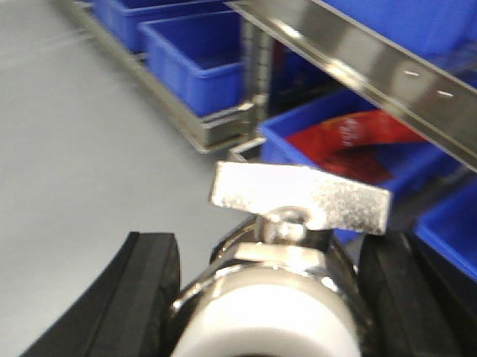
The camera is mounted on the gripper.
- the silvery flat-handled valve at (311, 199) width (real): 0.6 inches
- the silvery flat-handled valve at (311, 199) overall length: 1.9 inches
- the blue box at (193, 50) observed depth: 60.2 inches
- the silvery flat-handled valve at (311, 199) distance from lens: 4.3 inches
